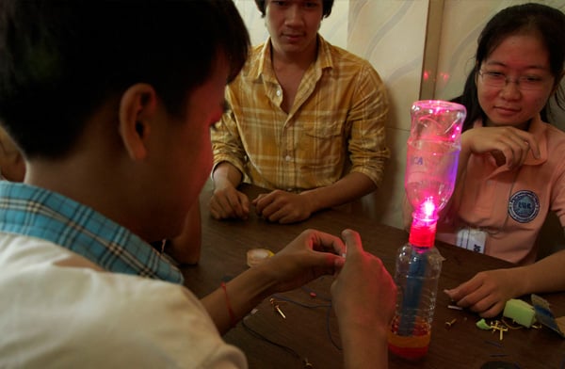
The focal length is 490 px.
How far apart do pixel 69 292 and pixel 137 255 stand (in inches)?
6.9

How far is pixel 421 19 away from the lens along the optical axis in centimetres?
188

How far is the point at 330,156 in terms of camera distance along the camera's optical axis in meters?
1.99

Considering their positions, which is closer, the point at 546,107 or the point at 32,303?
the point at 32,303

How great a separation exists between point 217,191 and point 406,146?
3.09 ft

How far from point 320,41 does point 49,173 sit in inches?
59.8

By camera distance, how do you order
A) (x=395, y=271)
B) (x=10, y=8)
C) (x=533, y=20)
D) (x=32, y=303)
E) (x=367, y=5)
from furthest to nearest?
1. (x=367, y=5)
2. (x=533, y=20)
3. (x=395, y=271)
4. (x=10, y=8)
5. (x=32, y=303)

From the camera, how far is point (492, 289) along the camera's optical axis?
40.2 inches

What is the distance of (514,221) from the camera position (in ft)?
4.80

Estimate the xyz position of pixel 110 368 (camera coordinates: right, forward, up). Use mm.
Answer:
(-154, 440, -165)

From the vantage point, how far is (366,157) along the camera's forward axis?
76.2 inches

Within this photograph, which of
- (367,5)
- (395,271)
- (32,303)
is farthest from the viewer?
(367,5)

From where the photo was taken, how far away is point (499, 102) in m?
1.43

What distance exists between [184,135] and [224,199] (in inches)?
31.5

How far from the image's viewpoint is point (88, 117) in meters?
0.58

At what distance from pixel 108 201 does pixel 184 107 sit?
15 cm

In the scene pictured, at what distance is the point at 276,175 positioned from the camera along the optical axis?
201cm

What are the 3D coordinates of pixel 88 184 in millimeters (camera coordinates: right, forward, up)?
(-236, 598, -1)

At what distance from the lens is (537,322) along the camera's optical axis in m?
0.97

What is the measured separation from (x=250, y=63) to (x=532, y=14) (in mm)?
1047

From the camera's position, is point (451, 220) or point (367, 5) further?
point (367, 5)

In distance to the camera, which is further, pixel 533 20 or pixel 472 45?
pixel 472 45

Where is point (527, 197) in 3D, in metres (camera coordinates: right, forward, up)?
(0.72, 1.44, -0.04)
